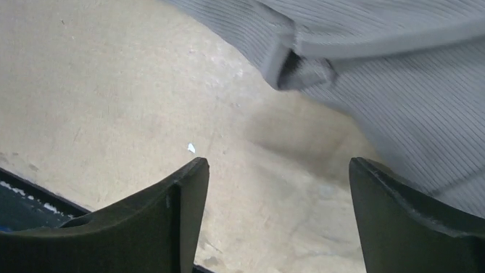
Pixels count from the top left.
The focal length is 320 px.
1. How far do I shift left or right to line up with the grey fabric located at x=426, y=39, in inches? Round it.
It comes to 2in to the right.
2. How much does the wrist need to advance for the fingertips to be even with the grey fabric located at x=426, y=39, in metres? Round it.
0.01m in the pointing direction.
